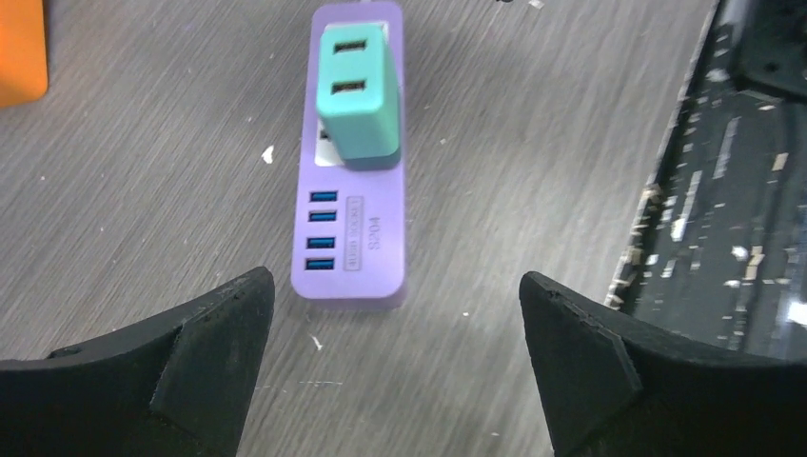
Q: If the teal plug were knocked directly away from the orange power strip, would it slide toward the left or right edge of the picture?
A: right
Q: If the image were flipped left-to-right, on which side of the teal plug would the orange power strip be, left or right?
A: right
